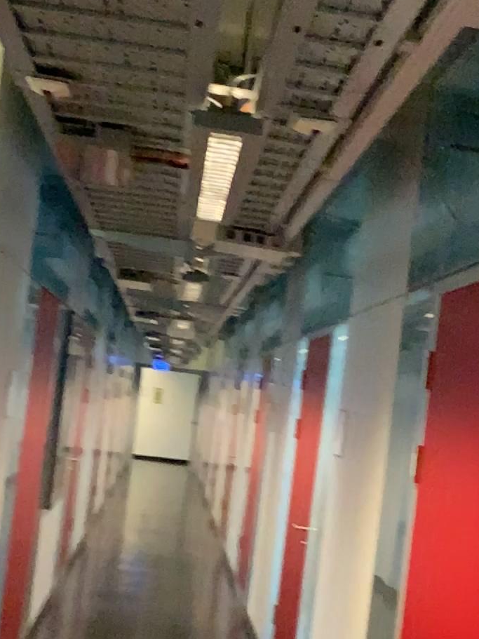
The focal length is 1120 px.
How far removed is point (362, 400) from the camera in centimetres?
438

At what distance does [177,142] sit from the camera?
2978 millimetres

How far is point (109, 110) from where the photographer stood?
2.68 metres

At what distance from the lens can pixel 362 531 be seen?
4.10 metres

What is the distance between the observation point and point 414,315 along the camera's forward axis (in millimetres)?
3977

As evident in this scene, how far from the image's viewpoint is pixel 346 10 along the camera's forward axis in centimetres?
183

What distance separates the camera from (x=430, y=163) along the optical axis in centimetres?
429
